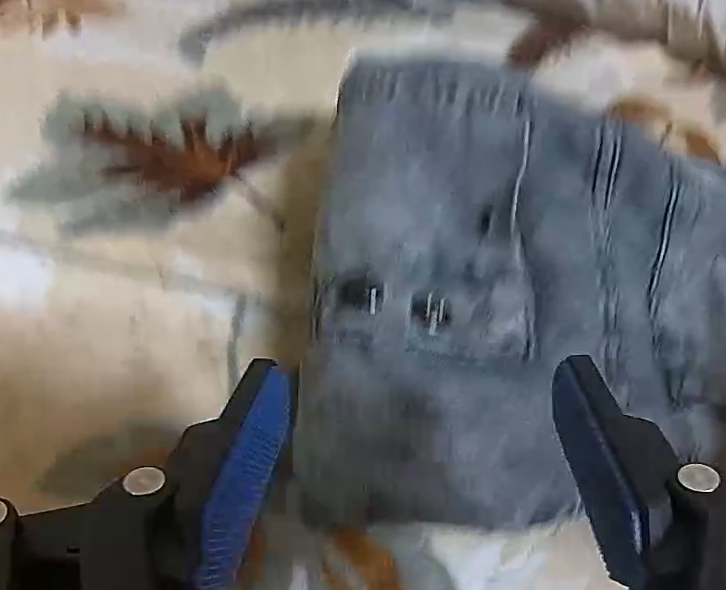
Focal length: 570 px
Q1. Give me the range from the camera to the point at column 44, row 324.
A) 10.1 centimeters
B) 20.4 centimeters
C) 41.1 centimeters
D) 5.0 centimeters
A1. B) 20.4 centimeters

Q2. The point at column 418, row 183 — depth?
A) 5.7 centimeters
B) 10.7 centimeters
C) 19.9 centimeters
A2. C) 19.9 centimeters

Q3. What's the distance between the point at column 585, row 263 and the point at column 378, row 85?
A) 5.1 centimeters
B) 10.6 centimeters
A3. B) 10.6 centimeters

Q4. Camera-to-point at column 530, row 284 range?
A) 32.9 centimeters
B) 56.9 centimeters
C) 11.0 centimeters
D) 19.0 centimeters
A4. D) 19.0 centimeters

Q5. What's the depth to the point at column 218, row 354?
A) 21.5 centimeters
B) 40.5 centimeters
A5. A) 21.5 centimeters

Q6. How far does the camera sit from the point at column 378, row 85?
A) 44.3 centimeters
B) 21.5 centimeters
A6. B) 21.5 centimeters

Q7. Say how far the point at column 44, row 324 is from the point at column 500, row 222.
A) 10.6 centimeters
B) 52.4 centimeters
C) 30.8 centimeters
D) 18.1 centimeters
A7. D) 18.1 centimeters

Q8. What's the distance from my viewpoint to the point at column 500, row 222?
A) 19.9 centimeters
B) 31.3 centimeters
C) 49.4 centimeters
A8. A) 19.9 centimeters

